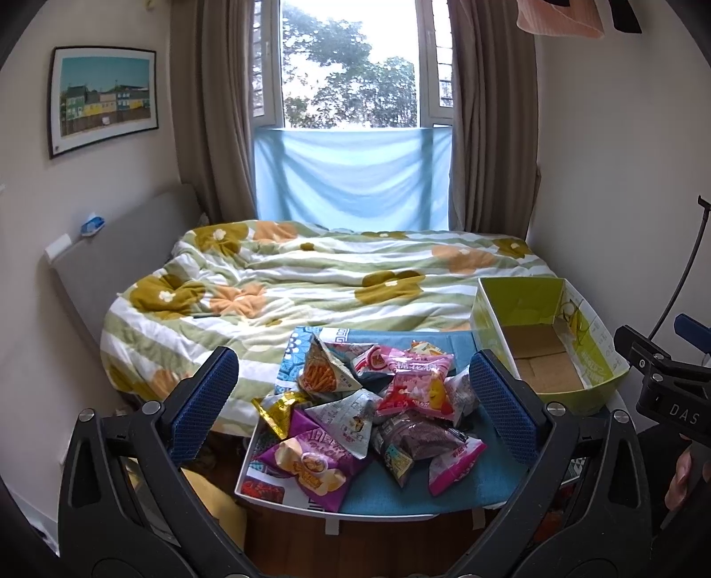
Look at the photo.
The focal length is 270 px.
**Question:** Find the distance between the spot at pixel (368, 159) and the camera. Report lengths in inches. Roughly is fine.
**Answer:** 61 in

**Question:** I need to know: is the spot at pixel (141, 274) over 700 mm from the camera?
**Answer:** yes

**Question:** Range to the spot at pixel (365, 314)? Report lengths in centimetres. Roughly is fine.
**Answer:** 94 cm

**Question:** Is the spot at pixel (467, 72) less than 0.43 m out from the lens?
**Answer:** no

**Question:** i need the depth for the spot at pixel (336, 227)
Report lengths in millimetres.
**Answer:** 1710 mm

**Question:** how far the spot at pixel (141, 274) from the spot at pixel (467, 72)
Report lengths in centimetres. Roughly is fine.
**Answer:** 190 cm

